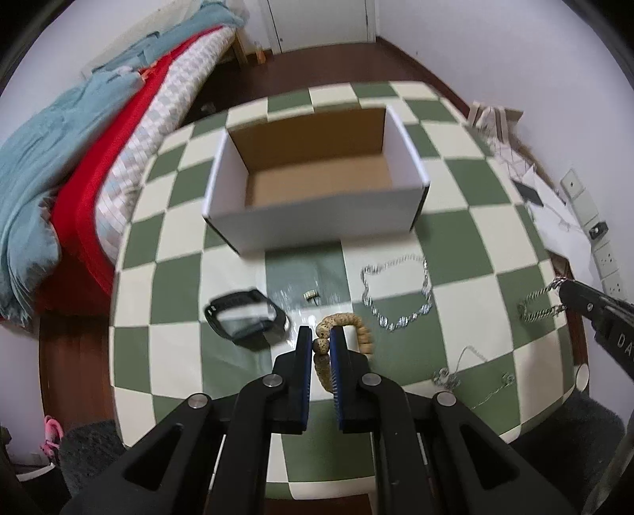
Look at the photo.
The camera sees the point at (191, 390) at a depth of 0.191 m.
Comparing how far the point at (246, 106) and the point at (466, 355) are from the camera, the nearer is the point at (466, 355).
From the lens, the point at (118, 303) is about 0.237 m away.
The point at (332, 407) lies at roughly 0.175 m from the camera.
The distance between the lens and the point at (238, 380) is 0.191 m.
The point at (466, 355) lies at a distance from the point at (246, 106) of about 0.485 m.
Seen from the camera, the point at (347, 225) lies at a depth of 0.206 m.
